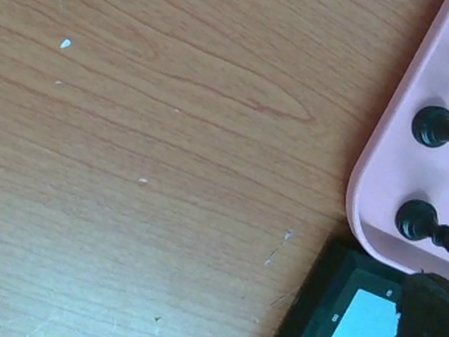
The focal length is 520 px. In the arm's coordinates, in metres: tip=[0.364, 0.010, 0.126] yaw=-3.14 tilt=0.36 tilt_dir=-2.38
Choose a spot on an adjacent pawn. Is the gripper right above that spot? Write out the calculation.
Adjacent pawn: pixel (435, 129)
Where the gripper would land: (84, 156)
Gap right in the image ≈ 0.148 m
Gap up in the image ≈ 0.006 m
Image right, in the arm's axes = (cos(yaw), sin(yaw)) = (cos(-3.14), sin(-3.14)) = (-1.000, -0.002)
Image up, in the arm's axes = (-sin(yaw), cos(yaw)) = (0.002, -1.000)
Move = gap right * image right + gap up * image up = 0.148 * (-1.000, -0.002) + 0.006 * (0.002, -1.000) = (-0.148, -0.006) m
Target = tip + move = (0.364, 0.010) + (-0.148, -0.006) = (0.216, 0.004) m
Length of the move = sqrt((-0.148)^2 + (-0.006)^2) = 0.148 m
Lined up (within 0.02 m)? 0.148 >= 0.02, so no
